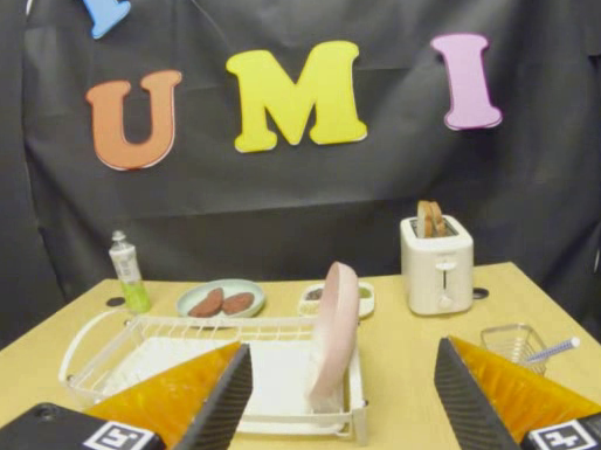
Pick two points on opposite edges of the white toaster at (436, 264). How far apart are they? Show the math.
Real size ≈ 12.5 cm
Edges: (401, 267), (472, 263)
Size in the image = √((472 − 401)² + (267 − 263)²) = 71 px
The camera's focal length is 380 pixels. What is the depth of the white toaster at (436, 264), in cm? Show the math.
Depth = focal length × real size ÷ size in the image = 380 × 12.5 ÷ 71 = 66.9 cm
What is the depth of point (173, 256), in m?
0.932
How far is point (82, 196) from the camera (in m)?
0.889
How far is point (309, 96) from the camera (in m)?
0.881
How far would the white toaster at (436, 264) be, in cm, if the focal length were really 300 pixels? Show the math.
Depth = focal length × real size ÷ size in the image = 300 × 12.5 ÷ 71 = 52.8 cm
